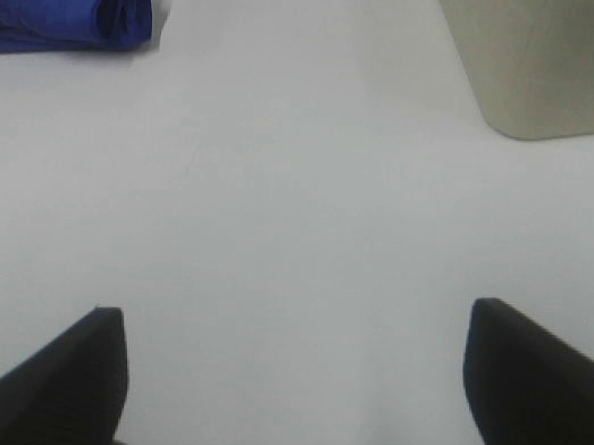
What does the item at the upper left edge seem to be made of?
Folded fabric, it seems

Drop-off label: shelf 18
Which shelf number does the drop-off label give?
Shelf 18

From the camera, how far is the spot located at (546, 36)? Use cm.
about 33.0cm

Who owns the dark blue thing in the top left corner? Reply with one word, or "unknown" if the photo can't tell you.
Unknown

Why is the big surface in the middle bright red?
It isn't red; the surface is a pale grey-white.

